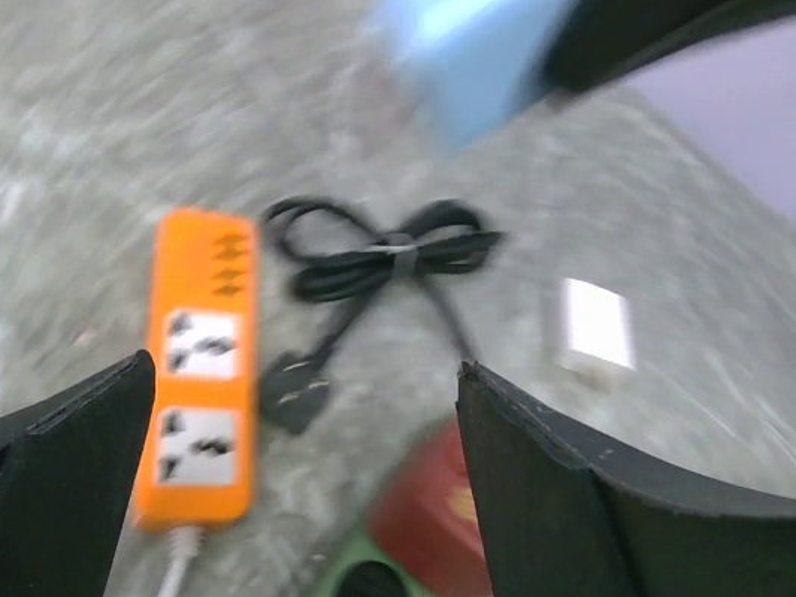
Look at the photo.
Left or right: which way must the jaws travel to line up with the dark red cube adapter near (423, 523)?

Right

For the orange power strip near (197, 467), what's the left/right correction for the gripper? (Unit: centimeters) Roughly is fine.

5cm left

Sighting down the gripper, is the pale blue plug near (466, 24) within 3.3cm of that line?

No

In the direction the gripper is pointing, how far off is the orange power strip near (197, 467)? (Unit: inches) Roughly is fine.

1in

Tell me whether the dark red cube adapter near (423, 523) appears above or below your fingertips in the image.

Below

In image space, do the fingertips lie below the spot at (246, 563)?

No

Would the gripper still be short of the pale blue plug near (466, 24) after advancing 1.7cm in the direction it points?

Yes

